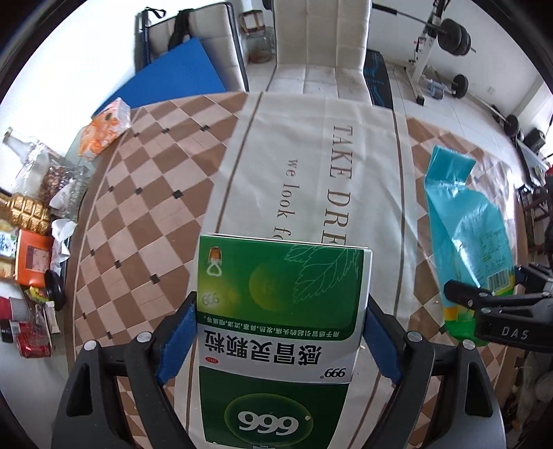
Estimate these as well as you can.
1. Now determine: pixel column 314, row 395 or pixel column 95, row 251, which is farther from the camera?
pixel column 95, row 251
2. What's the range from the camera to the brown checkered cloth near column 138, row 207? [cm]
27.4
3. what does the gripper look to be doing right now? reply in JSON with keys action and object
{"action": "holding", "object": "dark green package with a white label band"}
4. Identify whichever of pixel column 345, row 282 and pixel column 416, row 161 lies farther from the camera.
pixel column 416, row 161
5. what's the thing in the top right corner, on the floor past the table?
a barbell rack with weights
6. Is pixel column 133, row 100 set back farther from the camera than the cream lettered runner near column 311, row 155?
Yes
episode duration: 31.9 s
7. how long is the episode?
31.9 s
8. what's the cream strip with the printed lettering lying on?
It's lying on top of the brown checkered cloth.
